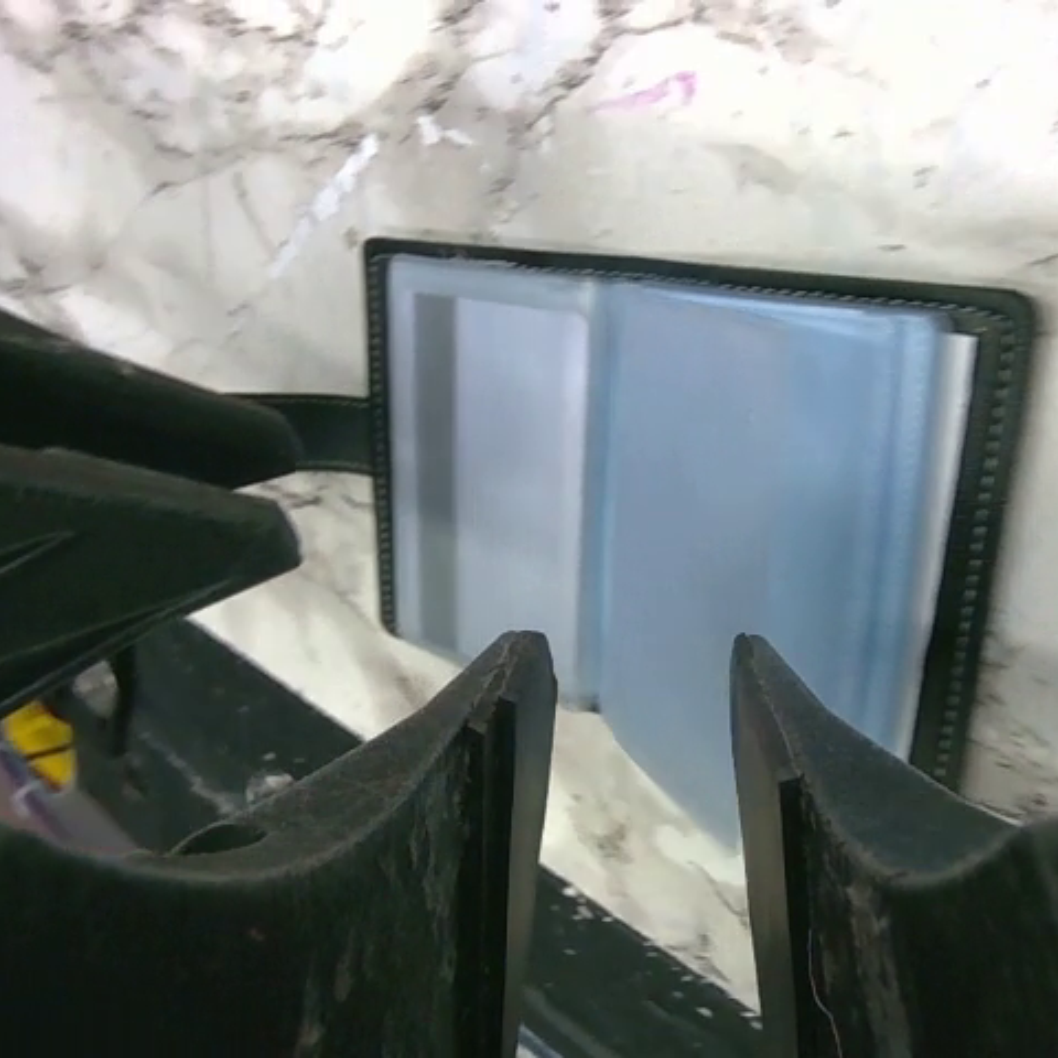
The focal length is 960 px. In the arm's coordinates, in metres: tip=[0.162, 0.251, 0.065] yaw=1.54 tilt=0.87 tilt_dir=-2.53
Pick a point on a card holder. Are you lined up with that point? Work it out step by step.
Card holder: at (695, 450)
Spot straight below the gripper: (775, 592)
Error right in the picture: about -0.017 m
Error up in the picture: about 0.026 m
Picture right, in the arm's axes = (cos(yaw), sin(yaw)) = (cos(1.54), sin(1.54)) = (0.031, 1.000)
Picture up, in the arm's axes = (-sin(yaw), cos(yaw)) = (-1.000, 0.031)
Move = error right * picture right + error up * picture up = -0.017 * (0.031, 1.000) + 0.026 * (-1.000, 0.031) = (-0.027, -0.016) m
New position = tip + move = (0.162, 0.251) + (-0.027, -0.016) = (0.135, 0.235) m
Length of the move = sqrt((-0.027)^2 + (-0.016)^2) = 0.031 m
Lined up (within 0.02 m)? 0.031 >= 0.02, so no
